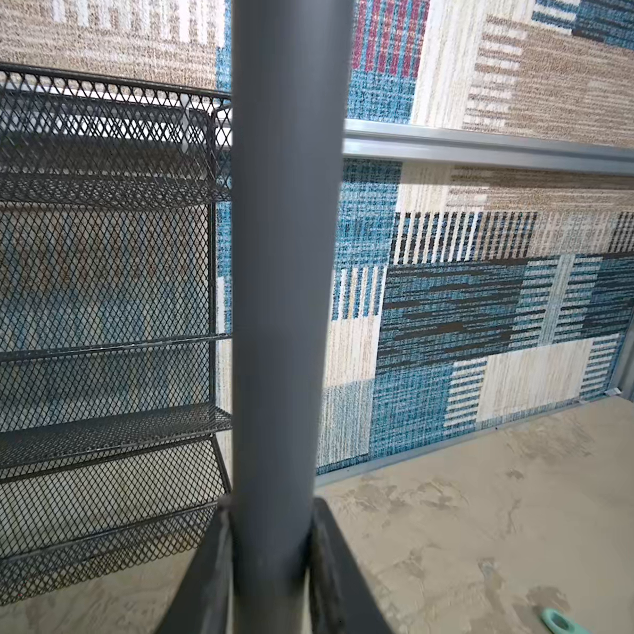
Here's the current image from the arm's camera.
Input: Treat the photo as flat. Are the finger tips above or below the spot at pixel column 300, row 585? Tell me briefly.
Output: The finger tips appear above the spot at pixel column 300, row 585 in the photo.
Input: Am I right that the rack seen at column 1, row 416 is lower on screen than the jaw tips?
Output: No.
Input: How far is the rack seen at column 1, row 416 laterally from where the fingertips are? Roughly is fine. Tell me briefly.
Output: Something like 24 cm to the left.
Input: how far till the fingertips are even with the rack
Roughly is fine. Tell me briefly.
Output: About 18 cm along the axis.
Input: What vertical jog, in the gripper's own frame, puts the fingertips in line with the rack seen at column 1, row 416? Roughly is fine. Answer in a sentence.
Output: You'd move 14 cm down.
